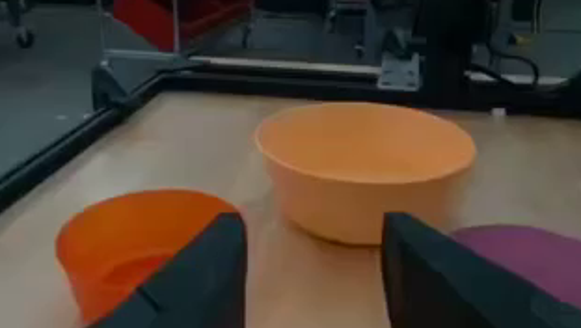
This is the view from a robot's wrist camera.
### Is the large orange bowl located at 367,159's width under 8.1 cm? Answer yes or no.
no

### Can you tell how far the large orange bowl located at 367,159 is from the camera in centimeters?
around 53.8 cm

